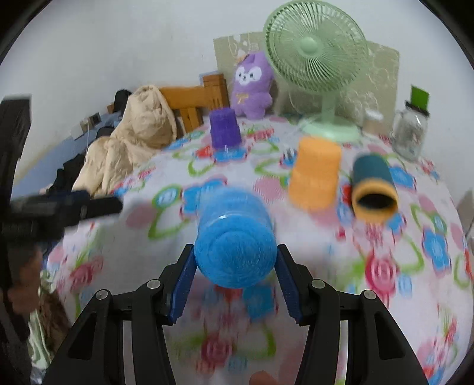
If a label said the purple cup is longer than the purple plush toy, would the label be inaccurate?
(a) yes
(b) no
a
Moving at the same steady speed straight from the camera, which could the gripper reach last, the green desk fan or the purple plush toy?
(a) the green desk fan
(b) the purple plush toy
b
If the camera were focused on the purple plush toy, would switching to the green desk fan mean focusing nearer?
(a) no
(b) yes
b
If a person has spotted the purple cup, is looking rightward in the picture the right advice for finding the green desk fan?
(a) no
(b) yes
b
Sorting the green desk fan and the purple cup by pixel x in ascending order, which comes first, the purple cup or the green desk fan?
(a) the green desk fan
(b) the purple cup
b
Could a hand that only just wraps around the purple cup manage to wrap around the purple plush toy?
(a) no
(b) yes
a
